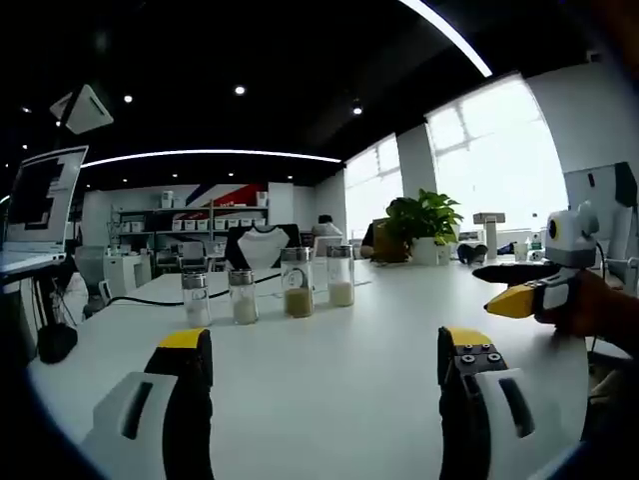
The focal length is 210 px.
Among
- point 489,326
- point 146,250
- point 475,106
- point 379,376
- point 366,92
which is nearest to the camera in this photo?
point 379,376

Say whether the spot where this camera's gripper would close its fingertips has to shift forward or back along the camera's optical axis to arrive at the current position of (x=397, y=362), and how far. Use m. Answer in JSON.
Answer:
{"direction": "forward", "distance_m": 0.061}

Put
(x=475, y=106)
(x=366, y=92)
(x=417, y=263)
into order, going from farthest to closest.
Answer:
(x=366, y=92), (x=475, y=106), (x=417, y=263)

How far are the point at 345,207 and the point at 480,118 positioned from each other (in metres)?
3.32

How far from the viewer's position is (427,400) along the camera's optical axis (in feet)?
0.38

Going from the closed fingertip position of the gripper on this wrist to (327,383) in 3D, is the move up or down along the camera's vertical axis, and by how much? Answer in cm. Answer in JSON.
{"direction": "down", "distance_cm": 8.3}

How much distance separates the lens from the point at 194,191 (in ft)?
14.70

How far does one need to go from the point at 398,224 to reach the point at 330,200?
4.27m

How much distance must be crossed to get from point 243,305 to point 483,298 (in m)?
0.45

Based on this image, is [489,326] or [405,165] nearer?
[489,326]

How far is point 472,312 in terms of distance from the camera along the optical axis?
0.28m

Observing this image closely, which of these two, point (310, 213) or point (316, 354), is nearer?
point (316, 354)

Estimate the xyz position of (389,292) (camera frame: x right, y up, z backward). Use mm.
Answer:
(154, -131, -486)

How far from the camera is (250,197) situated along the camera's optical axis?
503.9cm

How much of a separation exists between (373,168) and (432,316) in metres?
3.80

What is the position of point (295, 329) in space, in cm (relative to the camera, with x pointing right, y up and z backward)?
(-4.8, -13.7, -29.4)

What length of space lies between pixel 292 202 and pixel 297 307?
17.317ft

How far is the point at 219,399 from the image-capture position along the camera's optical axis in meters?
0.12

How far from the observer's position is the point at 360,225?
13.677 ft

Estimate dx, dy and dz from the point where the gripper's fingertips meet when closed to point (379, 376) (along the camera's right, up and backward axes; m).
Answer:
(0.053, -0.081, -0.040)

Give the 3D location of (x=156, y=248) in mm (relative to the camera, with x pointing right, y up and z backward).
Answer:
(-2815, -160, -2620)

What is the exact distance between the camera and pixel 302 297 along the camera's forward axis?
34.8 cm

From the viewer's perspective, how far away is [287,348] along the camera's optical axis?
0.765 ft

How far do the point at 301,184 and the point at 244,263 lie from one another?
478.3 centimetres

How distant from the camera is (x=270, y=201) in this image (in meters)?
5.20

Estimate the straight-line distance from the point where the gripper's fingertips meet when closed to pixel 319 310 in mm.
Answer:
274
